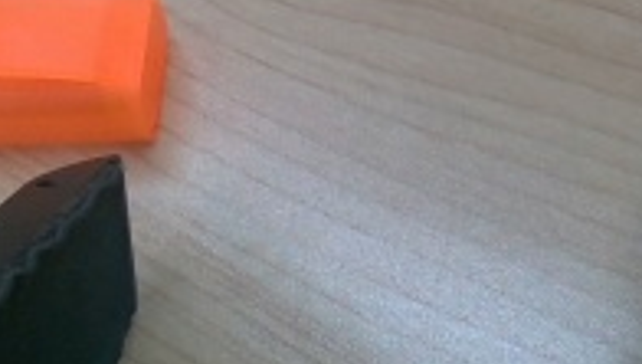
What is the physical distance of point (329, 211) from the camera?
4.29 inches

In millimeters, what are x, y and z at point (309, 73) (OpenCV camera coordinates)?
(-2, -18, 120)

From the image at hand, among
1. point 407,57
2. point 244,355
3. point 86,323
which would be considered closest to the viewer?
point 86,323

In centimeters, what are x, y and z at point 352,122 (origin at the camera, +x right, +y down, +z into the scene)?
(0.5, -1.0, 11.5)

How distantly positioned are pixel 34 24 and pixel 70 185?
38 mm

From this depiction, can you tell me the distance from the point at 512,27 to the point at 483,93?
0.59 inches

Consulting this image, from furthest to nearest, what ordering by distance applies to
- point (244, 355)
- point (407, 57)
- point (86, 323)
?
point (407, 57)
point (244, 355)
point (86, 323)

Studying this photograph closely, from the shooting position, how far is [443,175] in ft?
0.362

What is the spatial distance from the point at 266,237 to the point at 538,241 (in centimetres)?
4.1

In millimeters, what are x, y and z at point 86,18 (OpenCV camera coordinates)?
(-35, -25, 109)

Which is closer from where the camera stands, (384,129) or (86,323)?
(86,323)

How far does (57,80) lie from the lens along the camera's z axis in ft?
0.343

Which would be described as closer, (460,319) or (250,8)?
(460,319)

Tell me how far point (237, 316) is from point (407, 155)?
3.6 cm

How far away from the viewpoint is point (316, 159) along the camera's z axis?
113 mm

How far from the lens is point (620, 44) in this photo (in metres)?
0.119

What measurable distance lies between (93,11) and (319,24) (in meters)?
0.037

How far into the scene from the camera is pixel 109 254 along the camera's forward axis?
8.4 centimetres

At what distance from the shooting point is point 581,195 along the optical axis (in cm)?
10.8

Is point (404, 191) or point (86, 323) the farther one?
point (404, 191)

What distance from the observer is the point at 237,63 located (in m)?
0.122

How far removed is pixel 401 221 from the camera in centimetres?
10.8
